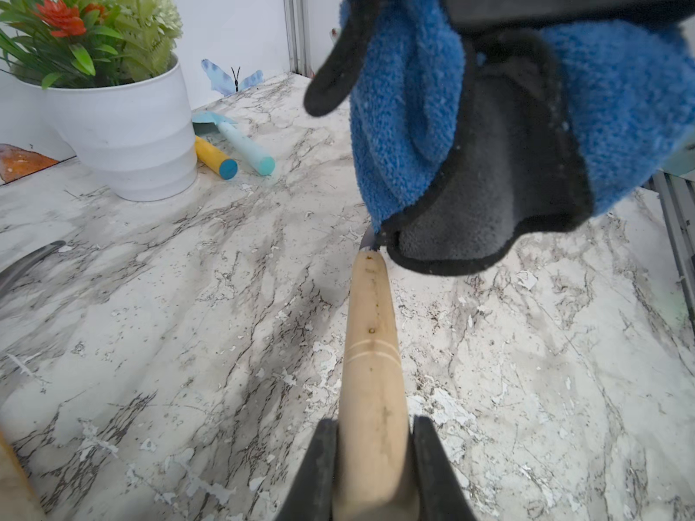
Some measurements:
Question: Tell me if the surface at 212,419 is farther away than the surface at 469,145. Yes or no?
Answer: yes

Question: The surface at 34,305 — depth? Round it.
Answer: Approximately 25 cm.

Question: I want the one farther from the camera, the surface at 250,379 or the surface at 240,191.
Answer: It's the surface at 240,191.

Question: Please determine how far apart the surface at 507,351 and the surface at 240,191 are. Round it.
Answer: About 33 cm.

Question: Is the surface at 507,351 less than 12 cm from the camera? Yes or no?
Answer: no

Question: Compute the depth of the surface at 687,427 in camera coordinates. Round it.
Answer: Close to 20 cm.

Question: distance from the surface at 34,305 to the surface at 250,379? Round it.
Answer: Close to 19 cm.

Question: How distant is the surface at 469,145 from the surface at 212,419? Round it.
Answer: About 22 cm, straight-line.

